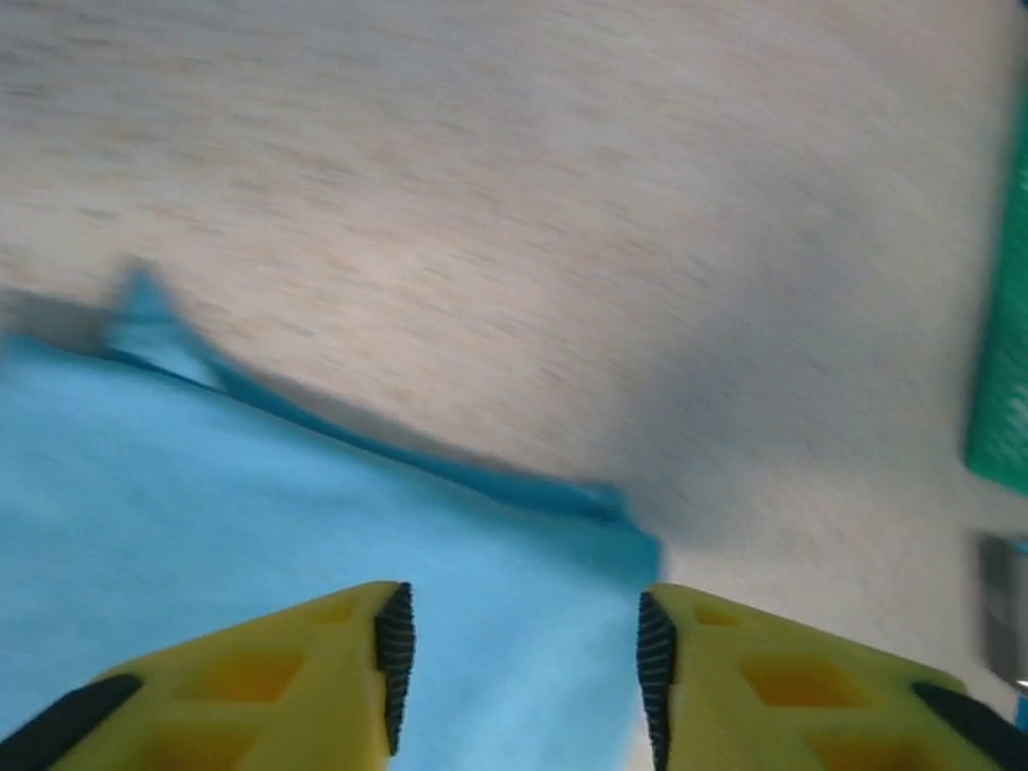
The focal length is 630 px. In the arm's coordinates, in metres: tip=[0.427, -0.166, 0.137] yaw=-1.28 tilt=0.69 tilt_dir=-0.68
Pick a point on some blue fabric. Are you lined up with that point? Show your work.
Blue fabric: at (180, 505)
Where the gripper would land if lowered straight down: (315, 471)
Offset right in the image ≈ -0.035 m
Offset up in the image ≈ -0.007 m
Image right, in the arm's axes = (cos(yaw), sin(yaw)) = (cos(-1.28), sin(-1.28)) = (0.287, -0.958)
Image up, in the arm's axes = (-sin(yaw), cos(yaw)) = (0.958, 0.287)
Move = offset right * image right + offset up * image up = -0.035 * (0.287, -0.958) + (-0.007) * (0.958, 0.287) = (-0.017, 0.032) m
Target = tip + move = (0.427, -0.166) + (-0.017, 0.032) = (0.410, -0.134) m
Length of the move = sqrt((-0.017)^2 + 0.032^2) = 0.036 m
Lined up (within 0.02 m)? 0.036 >= 0.02, so no
